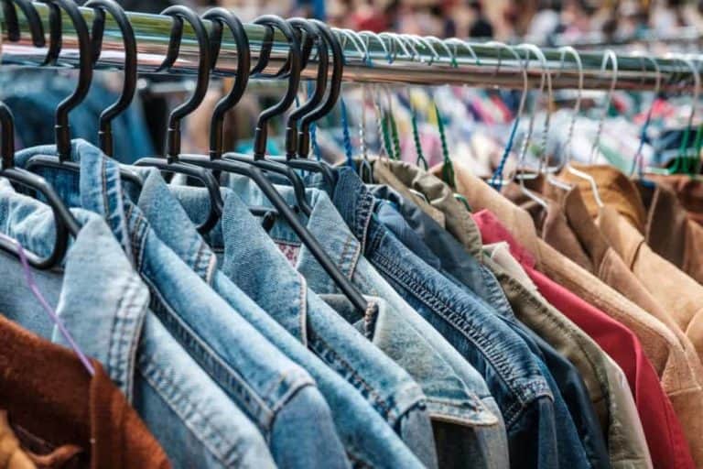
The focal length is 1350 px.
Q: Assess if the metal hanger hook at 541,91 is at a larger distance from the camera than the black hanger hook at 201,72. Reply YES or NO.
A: YES.
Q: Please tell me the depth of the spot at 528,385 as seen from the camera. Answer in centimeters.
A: 92.8
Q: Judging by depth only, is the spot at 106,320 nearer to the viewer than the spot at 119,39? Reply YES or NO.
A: YES.
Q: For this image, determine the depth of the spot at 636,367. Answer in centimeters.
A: 104.0
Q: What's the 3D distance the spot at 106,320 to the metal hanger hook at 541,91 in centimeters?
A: 59.5
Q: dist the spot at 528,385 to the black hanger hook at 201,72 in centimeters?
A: 31.4
